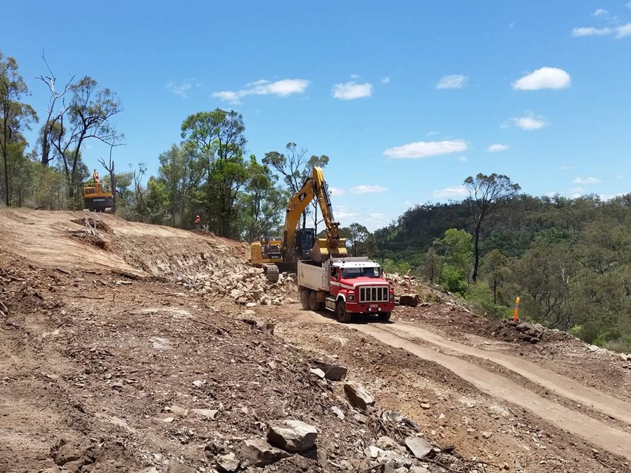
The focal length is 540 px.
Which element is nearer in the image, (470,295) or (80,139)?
(470,295)

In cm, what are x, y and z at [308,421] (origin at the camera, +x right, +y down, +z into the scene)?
(-9, 245, 710)

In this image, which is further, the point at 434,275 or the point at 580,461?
the point at 434,275

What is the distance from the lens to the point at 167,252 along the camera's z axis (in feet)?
89.7

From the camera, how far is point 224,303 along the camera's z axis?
19964mm

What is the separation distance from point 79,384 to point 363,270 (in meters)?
13.2

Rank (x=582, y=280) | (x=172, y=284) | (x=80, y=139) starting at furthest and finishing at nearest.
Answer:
(x=582, y=280) → (x=80, y=139) → (x=172, y=284)

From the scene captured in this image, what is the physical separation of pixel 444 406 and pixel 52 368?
758cm

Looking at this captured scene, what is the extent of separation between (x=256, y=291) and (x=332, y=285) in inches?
190

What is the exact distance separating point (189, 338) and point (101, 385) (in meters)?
2.38

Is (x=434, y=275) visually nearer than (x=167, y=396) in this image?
No

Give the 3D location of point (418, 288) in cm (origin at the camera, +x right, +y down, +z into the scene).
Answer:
(513, 260, 2678)

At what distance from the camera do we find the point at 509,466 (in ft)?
30.1

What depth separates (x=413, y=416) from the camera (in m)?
10.7

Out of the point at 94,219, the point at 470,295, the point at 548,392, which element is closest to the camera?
the point at 548,392

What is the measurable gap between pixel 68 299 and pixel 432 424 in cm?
775

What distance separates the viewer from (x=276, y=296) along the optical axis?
24.1m

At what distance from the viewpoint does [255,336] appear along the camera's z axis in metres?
10.7

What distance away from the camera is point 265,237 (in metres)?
29.8

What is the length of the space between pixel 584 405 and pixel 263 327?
7.10m

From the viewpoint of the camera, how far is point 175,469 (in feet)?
16.6

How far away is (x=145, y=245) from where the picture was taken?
83.5 ft

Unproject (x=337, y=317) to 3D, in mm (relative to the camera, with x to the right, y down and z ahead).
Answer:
(787, 2925, 19229)
